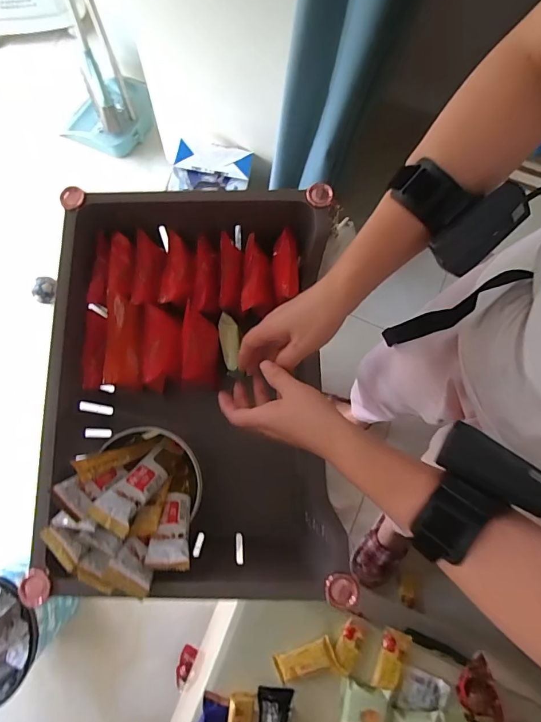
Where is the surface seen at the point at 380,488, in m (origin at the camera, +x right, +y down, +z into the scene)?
(0.079, 0.093, 0.324)

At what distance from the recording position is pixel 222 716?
705 millimetres

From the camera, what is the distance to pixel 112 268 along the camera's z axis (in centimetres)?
47.1

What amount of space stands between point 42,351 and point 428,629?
1612 millimetres

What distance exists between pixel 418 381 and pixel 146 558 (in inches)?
17.49

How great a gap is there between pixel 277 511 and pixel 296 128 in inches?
28.54

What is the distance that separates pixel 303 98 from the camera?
0.777 metres

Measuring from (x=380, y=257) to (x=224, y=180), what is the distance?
0.857m

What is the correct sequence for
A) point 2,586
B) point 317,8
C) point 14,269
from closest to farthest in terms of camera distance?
point 317,8, point 2,586, point 14,269

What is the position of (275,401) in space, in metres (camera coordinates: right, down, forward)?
(0.002, 0.035, 0.385)

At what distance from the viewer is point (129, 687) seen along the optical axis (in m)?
1.070

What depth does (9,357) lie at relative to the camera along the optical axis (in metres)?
1.589

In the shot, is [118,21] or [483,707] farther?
[118,21]

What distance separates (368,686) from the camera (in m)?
0.735

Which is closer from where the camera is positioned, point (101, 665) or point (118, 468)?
point (118, 468)

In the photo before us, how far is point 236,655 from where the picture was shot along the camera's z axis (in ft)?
2.496

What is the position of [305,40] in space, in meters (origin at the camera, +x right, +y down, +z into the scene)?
(0.054, -0.521, 0.660)

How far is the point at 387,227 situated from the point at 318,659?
2.365 feet

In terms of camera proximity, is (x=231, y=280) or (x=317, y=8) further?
(x=317, y=8)

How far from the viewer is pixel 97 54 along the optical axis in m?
1.316

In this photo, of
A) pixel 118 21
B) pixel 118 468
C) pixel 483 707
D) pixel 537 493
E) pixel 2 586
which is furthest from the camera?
pixel 118 21

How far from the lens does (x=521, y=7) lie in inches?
42.74

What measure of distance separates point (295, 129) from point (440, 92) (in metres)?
0.686
